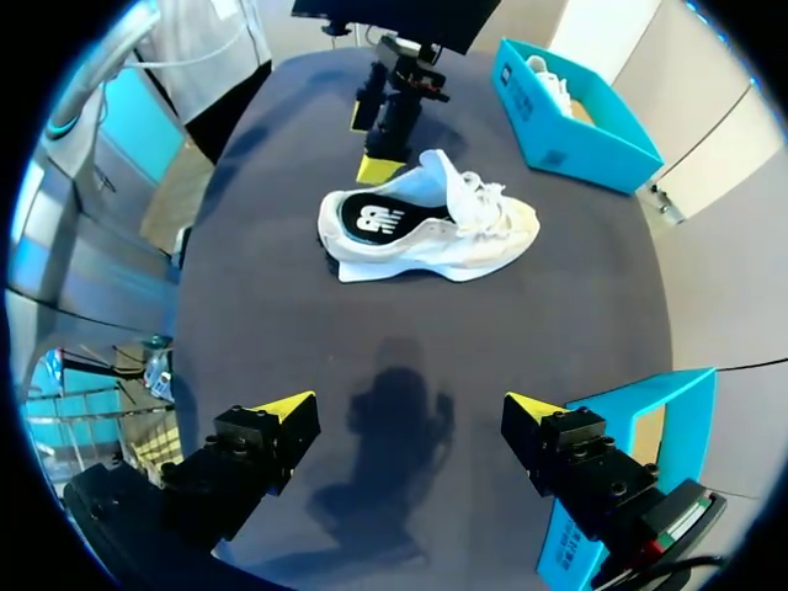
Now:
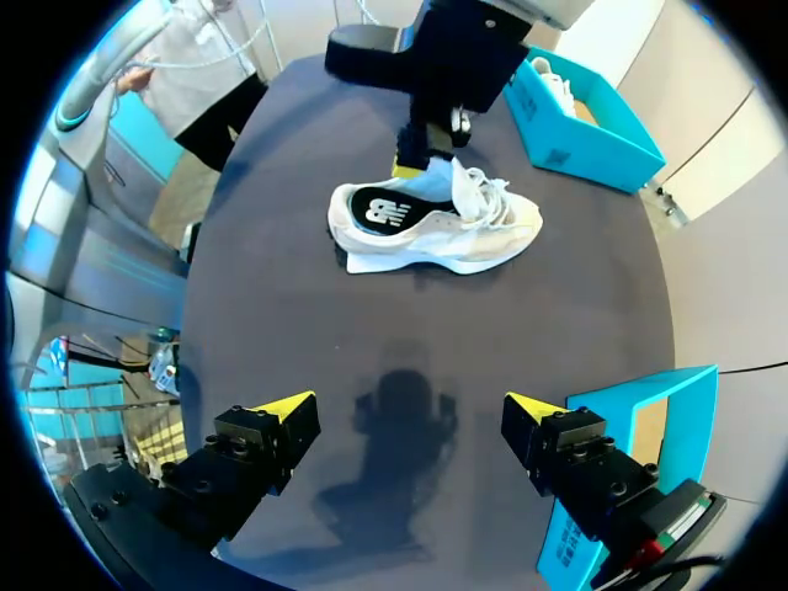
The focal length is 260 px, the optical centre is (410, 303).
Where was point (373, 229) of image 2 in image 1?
[365, 238]
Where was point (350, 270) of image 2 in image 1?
[342, 279]
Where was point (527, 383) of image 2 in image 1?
[524, 390]
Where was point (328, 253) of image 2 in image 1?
[319, 261]
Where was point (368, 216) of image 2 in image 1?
[360, 224]
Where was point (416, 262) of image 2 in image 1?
[410, 270]
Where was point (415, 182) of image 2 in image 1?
[408, 187]
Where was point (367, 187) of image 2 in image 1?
[358, 194]
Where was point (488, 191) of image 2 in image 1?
[483, 196]
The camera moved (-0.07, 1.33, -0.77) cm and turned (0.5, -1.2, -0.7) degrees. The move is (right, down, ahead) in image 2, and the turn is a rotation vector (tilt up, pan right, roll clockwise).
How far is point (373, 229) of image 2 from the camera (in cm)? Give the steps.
Match in image 1: (365, 238)
Lens distortion: small
With the camera's turn undone = (365, 238) rotated by (-0.5, 1.2, 0.7) degrees = (371, 240)
Parallax in y = 240 - 229 = 11 px
Pixels from centre = 240 - 303 = -63 px
Depth = (focal length * move down - pixels from centre * move ahead) / parallax = (260 * 1.33 - (-63) * (-0.77)) / 11 = (345.8 - 48.51) / 11 = 297.29 / 11 = 27.0 cm
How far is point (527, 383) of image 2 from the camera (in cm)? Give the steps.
Match in image 1: (524, 390)
Lens distortion: too large to triangulate
Estimated depth: about 32.3 cm
